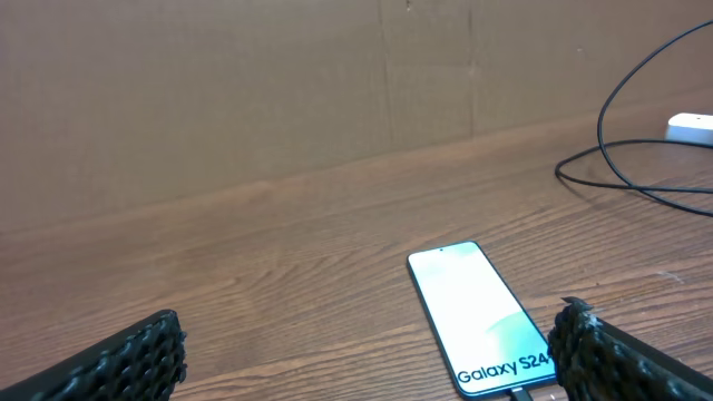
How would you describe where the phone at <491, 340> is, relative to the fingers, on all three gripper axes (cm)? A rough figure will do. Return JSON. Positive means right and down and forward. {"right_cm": 10, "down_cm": 14, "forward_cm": 13}
